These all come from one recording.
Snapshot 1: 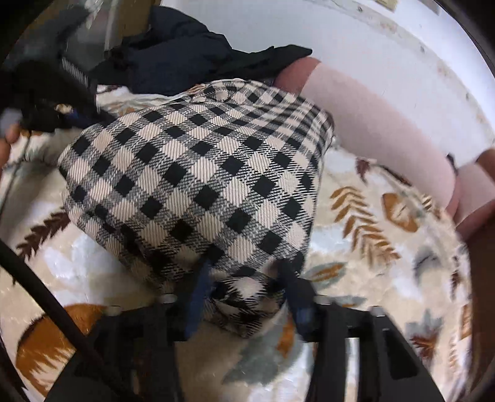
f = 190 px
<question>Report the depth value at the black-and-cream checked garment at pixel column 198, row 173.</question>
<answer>4.7 in</answer>
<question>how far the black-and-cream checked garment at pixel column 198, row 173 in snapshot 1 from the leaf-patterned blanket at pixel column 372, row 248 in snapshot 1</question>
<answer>9.4 in</answer>
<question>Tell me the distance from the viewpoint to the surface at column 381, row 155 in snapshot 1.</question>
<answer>17.5 in</answer>
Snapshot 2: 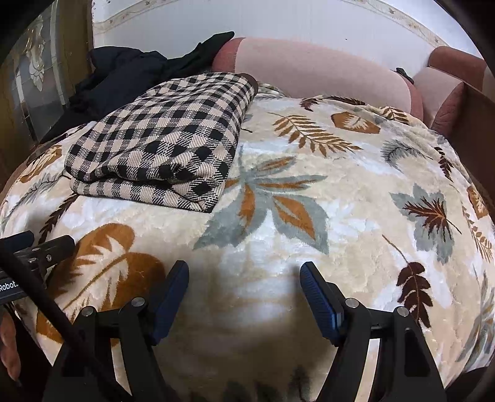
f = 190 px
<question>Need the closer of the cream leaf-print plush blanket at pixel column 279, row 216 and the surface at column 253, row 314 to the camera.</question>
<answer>the surface at column 253, row 314</answer>
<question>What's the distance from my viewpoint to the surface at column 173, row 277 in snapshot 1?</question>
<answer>4.5 in</answer>
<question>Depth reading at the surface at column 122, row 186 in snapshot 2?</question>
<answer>6.5 in</answer>
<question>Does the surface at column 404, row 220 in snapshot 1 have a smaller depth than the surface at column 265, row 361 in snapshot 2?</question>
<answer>no</answer>
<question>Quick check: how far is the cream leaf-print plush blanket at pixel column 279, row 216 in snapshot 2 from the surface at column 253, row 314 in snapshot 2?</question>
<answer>3.4 in</answer>
